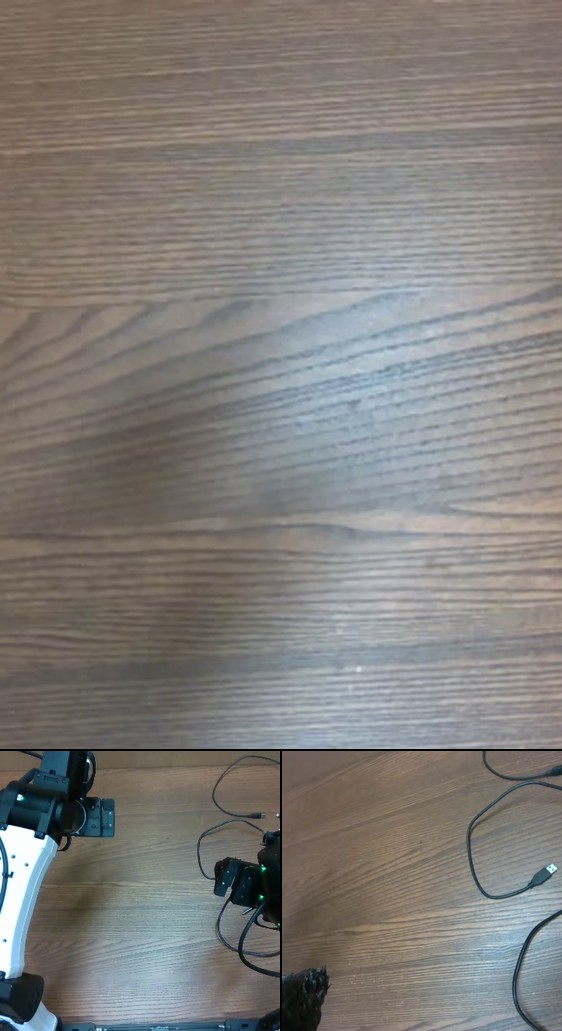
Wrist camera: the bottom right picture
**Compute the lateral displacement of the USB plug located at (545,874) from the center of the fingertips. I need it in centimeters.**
Roughly 13.6 centimetres right for the USB plug located at (545,874).

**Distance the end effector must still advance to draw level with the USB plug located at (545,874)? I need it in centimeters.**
I'd say 27.6 centimetres.

